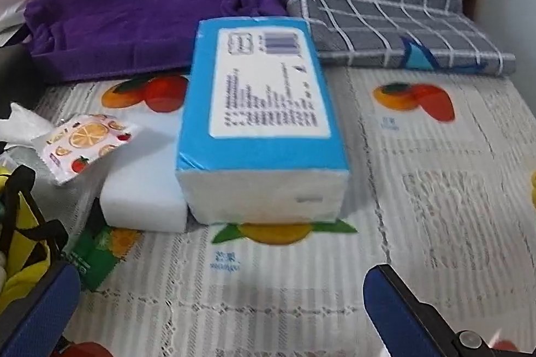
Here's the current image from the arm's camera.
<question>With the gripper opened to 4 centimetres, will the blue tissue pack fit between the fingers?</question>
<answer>No</answer>
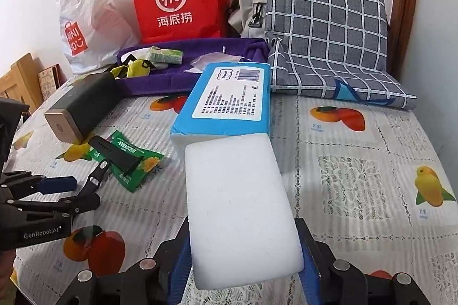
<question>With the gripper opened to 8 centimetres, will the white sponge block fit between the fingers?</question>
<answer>Yes</answer>
